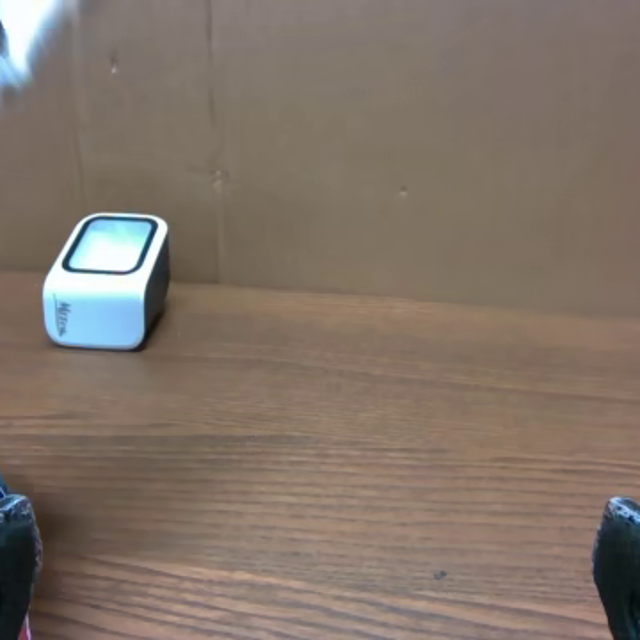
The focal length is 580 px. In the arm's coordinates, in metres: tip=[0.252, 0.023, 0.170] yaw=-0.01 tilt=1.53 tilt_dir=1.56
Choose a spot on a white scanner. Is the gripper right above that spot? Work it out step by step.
White scanner: at (105, 281)
Where the gripper would land: below the image
Error right in the image: about -0.175 m
Error up in the image: about 0.382 m
Image right, in the arm's axes = (cos(yaw), sin(yaw)) = (cos(-0.01), sin(-0.01)) = (1.000, -0.010)
Image up, in the arm's axes = (-sin(yaw), cos(yaw)) = (0.010, 1.000)
Move = error right * image right + error up * image up = -0.175 * (1.000, -0.010) + 0.382 * (0.010, 1.000) = (-0.171, 0.384) m
Target = tip + move = (0.252, 0.023) + (-0.171, 0.384) = (0.081, 0.407) m
Length of the move = sqrt((-0.171)^2 + 0.384^2) = 0.420 m
Lined up (within 0.02 m)? 0.420 >= 0.02, so no
